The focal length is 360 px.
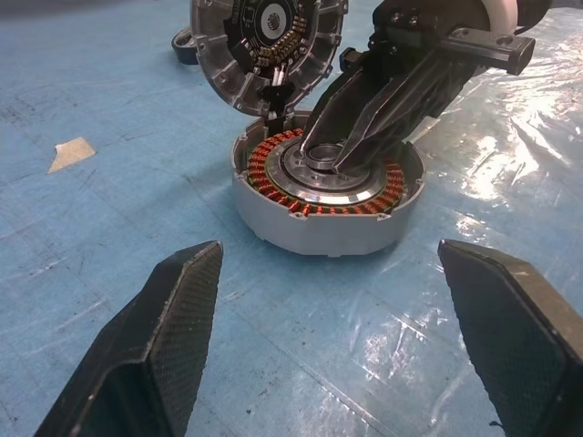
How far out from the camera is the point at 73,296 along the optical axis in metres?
0.15

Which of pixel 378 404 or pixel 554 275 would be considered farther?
pixel 554 275

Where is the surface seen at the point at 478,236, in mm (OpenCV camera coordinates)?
(95, 7, 182)

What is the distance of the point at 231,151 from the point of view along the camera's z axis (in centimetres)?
17.0

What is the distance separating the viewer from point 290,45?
18.6cm

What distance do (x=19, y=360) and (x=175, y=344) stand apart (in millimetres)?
99

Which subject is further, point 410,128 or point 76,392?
point 410,128

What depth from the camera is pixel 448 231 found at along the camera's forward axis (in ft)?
0.60

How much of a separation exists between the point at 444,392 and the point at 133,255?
5.55 inches

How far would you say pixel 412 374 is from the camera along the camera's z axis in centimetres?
12.9

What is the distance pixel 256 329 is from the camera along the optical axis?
5.53 inches

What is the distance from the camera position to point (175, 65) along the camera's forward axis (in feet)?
1.09

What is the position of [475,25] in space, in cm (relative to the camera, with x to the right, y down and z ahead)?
(8.4, -9.0, 16.1)

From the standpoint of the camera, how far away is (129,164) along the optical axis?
216 mm

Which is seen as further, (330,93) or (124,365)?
(330,93)

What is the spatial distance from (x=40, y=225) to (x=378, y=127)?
172 millimetres

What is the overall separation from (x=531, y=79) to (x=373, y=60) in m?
0.25

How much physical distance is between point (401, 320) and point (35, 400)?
13.5cm

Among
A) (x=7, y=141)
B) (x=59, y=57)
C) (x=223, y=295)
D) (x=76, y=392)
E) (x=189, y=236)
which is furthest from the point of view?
(x=59, y=57)

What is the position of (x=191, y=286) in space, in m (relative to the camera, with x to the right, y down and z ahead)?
(-0.023, 0.015, 0.081)

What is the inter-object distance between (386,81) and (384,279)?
0.10m

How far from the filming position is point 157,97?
282mm

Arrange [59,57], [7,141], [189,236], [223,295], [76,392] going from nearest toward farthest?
[76,392]
[223,295]
[189,236]
[7,141]
[59,57]
